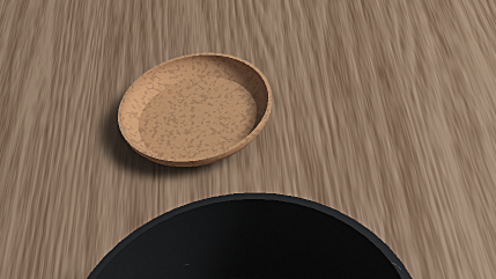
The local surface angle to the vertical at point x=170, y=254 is 0°.
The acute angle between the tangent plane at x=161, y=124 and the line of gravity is 90°.
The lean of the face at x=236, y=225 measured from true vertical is 0°.
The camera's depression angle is 45°.
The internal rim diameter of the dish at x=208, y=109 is 5 centimeters.
